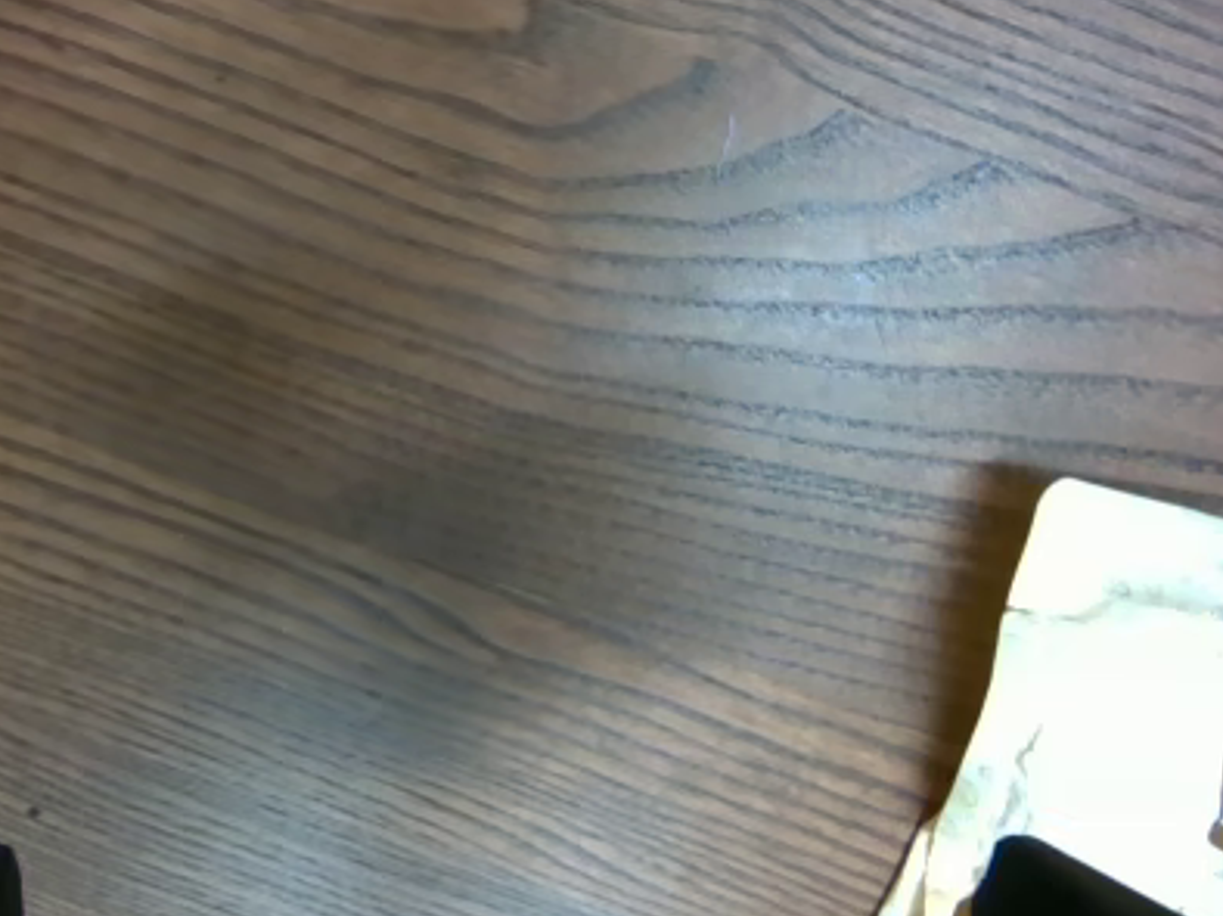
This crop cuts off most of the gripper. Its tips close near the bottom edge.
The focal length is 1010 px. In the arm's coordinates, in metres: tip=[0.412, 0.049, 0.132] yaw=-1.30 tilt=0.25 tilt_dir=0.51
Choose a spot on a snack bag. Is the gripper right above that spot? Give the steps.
Snack bag: pixel (1221, 740)
Where the gripper would land: (518, 541)
Error right in the picture ~ 0.149 m
Error up in the picture ~ -0.034 m
Picture right, in the arm's axes = (cos(yaw), sin(yaw)) = (cos(-1.30), sin(-1.30)) = (0.267, -0.964)
Picture up, in the arm's axes = (-sin(yaw), cos(yaw)) = (0.964, 0.267)
Move = error right * picture right + error up * picture up = 0.149 * (0.267, -0.964) + (-0.034) * (0.964, 0.267) = (0.007, -0.153) m
Goal = tip + move = (0.412, 0.049) + (0.007, -0.153) = (0.419, -0.104) m
Distance to move = sqrt(0.007**2 + (-0.153)**2) = 0.153 m
Lined up (within 0.02 m)? 0.153 >= 0.02, so no
